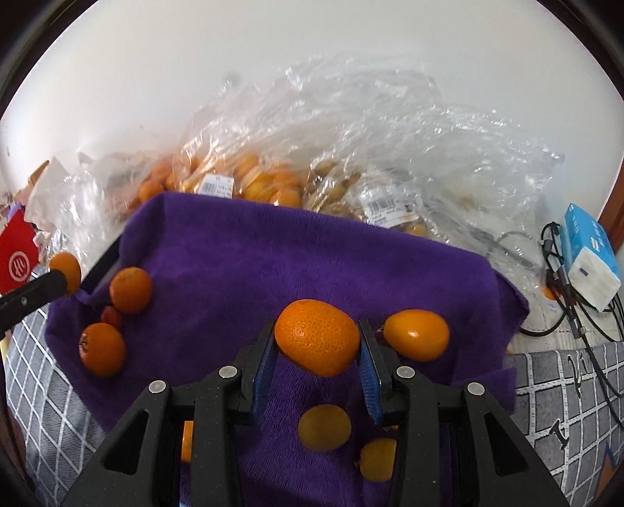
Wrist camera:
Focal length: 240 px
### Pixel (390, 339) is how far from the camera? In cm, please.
13.3 cm

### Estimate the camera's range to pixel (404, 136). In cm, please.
19.7 cm

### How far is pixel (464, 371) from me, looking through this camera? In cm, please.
11.2 cm

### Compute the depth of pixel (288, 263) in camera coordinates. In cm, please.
19.1 cm

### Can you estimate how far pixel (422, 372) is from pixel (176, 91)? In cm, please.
44.6 cm

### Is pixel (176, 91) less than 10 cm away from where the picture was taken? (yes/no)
no

